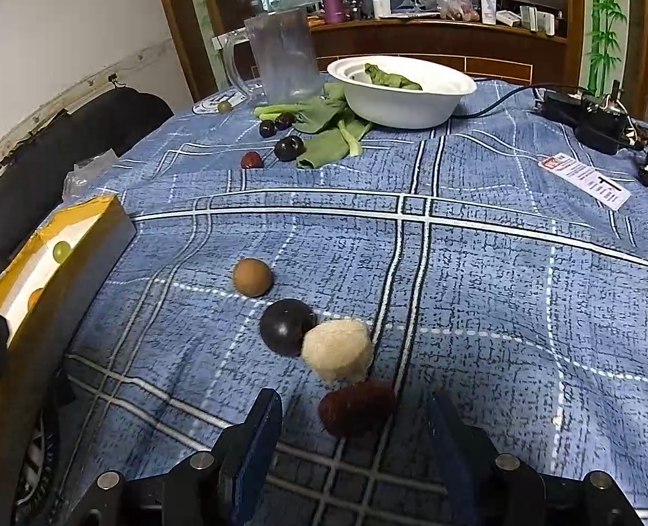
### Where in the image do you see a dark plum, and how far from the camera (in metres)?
(285, 326), 0.148 meters

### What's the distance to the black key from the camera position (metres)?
can't see any black key

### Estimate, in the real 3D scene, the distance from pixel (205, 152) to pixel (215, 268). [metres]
0.230 meters

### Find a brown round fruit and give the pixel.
(252, 277)

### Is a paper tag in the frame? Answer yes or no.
yes

